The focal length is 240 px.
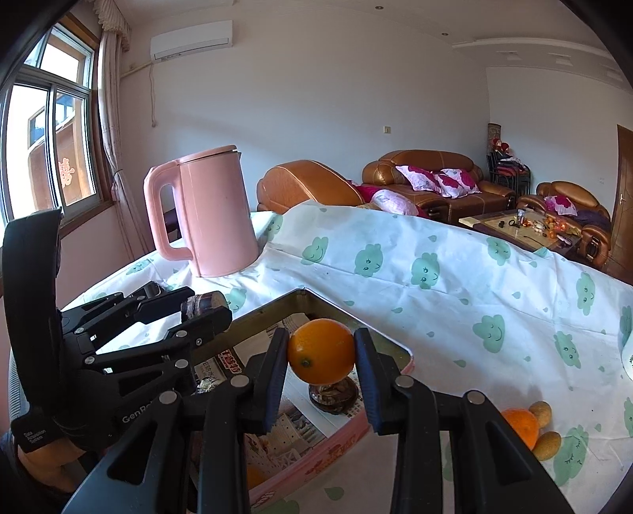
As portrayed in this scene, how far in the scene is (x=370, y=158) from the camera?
254.5 cm

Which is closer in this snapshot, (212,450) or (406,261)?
(212,450)

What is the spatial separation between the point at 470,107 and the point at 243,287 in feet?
14.43

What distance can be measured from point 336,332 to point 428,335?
178mm

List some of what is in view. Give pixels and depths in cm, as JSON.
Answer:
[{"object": "orange", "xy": [321, 351], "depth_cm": 10.2}]

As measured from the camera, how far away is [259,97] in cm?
182.9

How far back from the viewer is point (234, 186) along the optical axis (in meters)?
0.36

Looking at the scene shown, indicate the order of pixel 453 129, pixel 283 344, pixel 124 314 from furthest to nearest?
pixel 453 129
pixel 124 314
pixel 283 344

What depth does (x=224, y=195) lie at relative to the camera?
0.35m

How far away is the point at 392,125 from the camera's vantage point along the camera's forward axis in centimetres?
244.8

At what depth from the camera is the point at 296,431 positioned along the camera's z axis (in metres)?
0.17

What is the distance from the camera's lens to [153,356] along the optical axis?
0.336ft

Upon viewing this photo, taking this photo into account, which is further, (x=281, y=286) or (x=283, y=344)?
(x=281, y=286)

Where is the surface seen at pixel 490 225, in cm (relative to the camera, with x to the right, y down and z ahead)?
(117.4, -31.9, 134.4)

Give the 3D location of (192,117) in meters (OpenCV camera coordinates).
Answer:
(-1.162, -1.420, 1.662)

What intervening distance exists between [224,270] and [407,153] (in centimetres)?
274.8

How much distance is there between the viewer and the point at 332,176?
1.29 m

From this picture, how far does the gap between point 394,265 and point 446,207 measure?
205.5 cm
